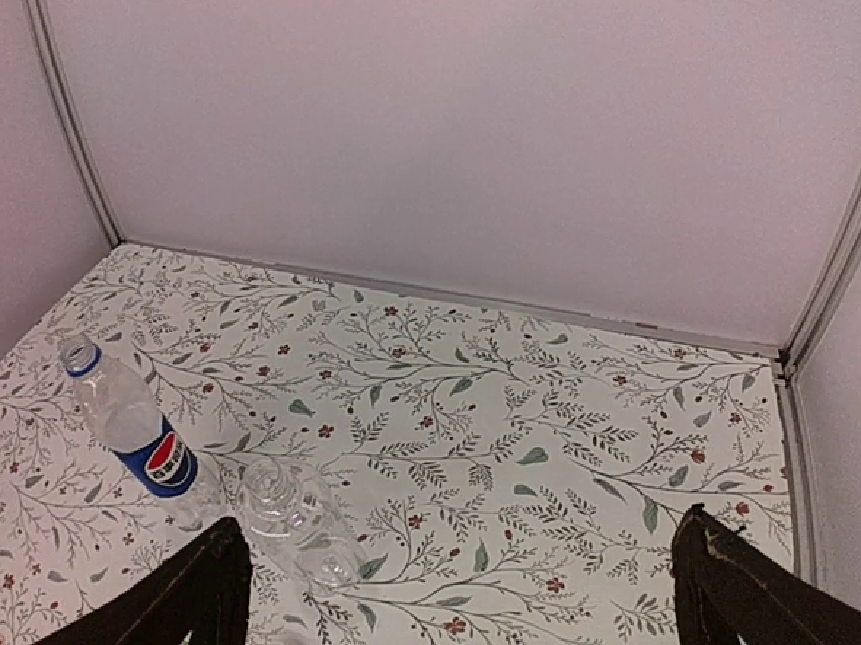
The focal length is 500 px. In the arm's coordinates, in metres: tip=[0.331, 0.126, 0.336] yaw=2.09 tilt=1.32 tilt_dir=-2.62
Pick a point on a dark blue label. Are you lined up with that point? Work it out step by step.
Dark blue label: at (144, 466)
Spot straight below the gripper: below the picture
Offset right in the picture ≈ -0.260 m
Offset up in the picture ≈ 0.129 m
Picture right, in the arm's axes = (cos(yaw), sin(yaw)) = (cos(2.09), sin(2.09)) = (-0.496, 0.868)
Picture up, in the arm's axes = (-sin(yaw), cos(yaw)) = (-0.868, -0.496)
Move = offset right × picture right + offset up × picture up = -0.260 × (-0.496, 0.868) + 0.129 × (-0.868, -0.496) = (0.017, -0.290) m
Goal = tip + move = (0.331, 0.126) + (0.017, -0.290) = (0.348, -0.164) m
Distance to move = √(0.017² + (-0.290)²) = 0.290 m
Lined up (within 0.02 m)? 0.290 ≥ 0.02, so no
